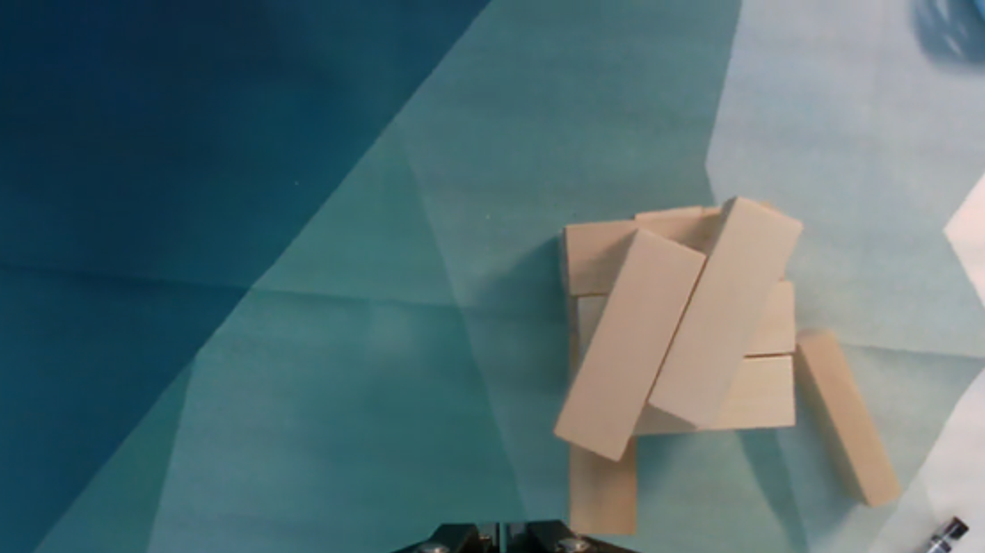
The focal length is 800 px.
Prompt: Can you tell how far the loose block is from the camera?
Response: ~33.5 centimeters

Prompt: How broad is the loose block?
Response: ~2.0 centimeters

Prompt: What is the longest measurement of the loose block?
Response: ~7.9 centimeters

